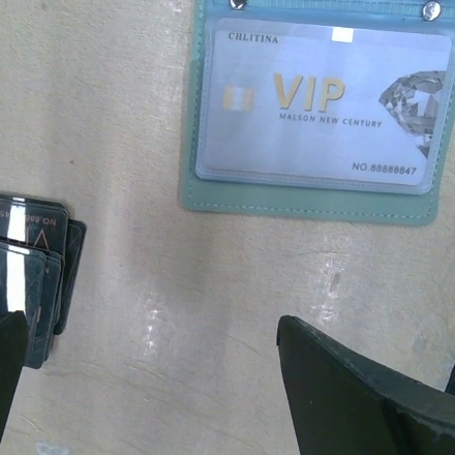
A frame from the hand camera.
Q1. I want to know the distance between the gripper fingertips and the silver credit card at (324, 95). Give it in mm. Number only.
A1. 106

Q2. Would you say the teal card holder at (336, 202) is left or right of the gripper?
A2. right

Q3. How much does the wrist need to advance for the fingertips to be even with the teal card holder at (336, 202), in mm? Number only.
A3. 55

